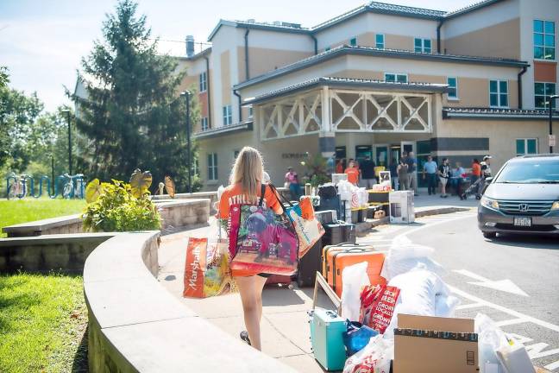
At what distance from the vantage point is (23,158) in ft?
205

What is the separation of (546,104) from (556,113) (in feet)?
13.6

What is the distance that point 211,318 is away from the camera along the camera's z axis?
579cm

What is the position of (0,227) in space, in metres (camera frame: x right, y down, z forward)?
(-5.76, 0.85, 10.63)

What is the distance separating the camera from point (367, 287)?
15.4ft

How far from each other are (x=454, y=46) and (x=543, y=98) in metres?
6.79

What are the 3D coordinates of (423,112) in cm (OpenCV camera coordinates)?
(737, -376, 2628)

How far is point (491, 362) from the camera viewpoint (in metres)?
3.55

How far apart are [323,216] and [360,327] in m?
3.95

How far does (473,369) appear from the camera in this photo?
3.32 m

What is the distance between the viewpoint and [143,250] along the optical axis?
5.97 metres

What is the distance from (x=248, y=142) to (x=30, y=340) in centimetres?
2470

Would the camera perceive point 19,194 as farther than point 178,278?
Yes

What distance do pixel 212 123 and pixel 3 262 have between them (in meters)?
36.6

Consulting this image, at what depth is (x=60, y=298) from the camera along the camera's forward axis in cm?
562

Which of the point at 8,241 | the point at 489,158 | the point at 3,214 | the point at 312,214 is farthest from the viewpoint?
the point at 489,158

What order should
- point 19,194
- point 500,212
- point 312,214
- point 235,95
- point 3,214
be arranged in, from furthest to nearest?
1. point 235,95
2. point 19,194
3. point 3,214
4. point 500,212
5. point 312,214

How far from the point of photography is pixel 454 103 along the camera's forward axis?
29.2 m

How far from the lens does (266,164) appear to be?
90.4 feet

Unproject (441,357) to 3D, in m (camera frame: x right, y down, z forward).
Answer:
(1.06, 1.12, 3.38)

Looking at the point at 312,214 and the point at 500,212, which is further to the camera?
the point at 500,212

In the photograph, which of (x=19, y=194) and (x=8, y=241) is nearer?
(x=8, y=241)

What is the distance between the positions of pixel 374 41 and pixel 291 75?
21.2 ft
